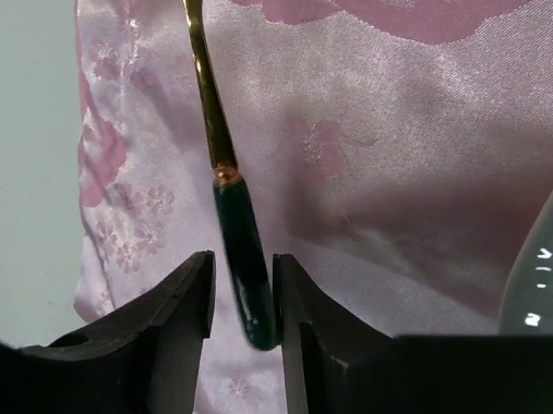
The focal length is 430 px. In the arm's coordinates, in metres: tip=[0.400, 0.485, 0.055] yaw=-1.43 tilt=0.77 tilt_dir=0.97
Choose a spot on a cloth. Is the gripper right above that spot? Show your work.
Cloth: pixel (408, 90)
Where the gripper would land: (277, 240)
Error right in the picture ~ 0.044 m
Error up in the picture ~ 0.058 m
Picture right, in the arm's axes = (cos(yaw), sin(yaw)) = (cos(-1.43), sin(-1.43)) = (0.140, -0.990)
Picture up, in the arm's axes = (-sin(yaw), cos(yaw)) = (0.990, 0.140)
Move = error right * picture right + error up * picture up = 0.044 * (0.140, -0.990) + 0.058 * (0.990, 0.140) = (0.064, -0.035) m
Target = tip + move = (0.400, 0.485) + (0.064, -0.035) = (0.464, 0.450) m
Length of the move = sqrt(0.064**2 + (-0.035)**2) = 0.073 m
Lined up (within 0.02 m)? 0.073 >= 0.02, so no
